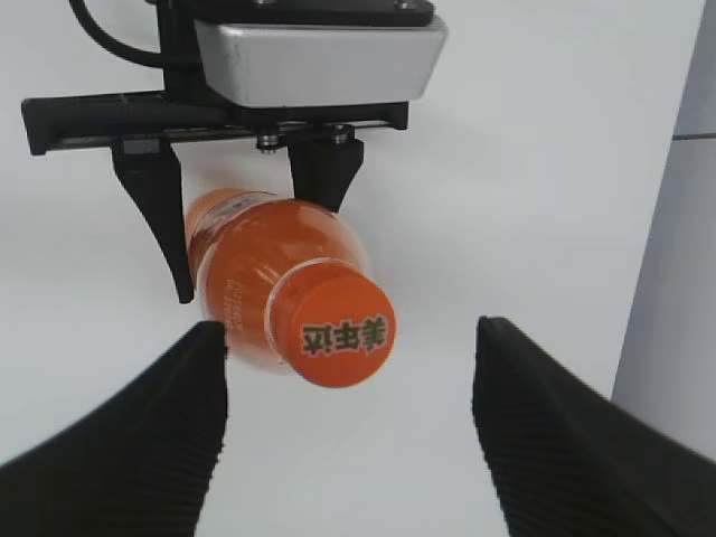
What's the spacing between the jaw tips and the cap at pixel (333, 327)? The fingertips are 1.5 centimeters from the cap at pixel (333, 327).
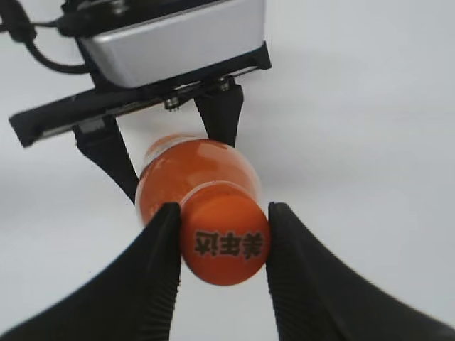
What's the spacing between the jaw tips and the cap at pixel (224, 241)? The fingertips are 1.6 centimeters from the cap at pixel (224, 241).
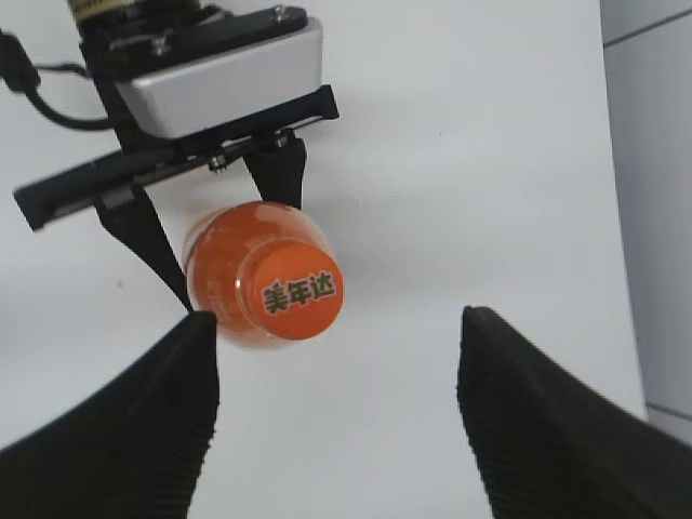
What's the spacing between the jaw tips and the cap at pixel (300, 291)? The fingertips are 4.2 centimeters from the cap at pixel (300, 291).
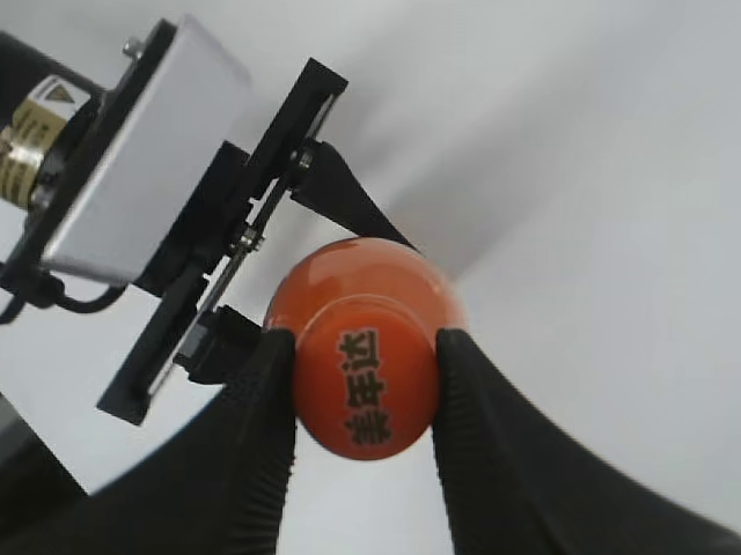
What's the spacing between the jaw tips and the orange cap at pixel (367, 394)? The fingertips are 1.7 centimeters from the orange cap at pixel (367, 394).
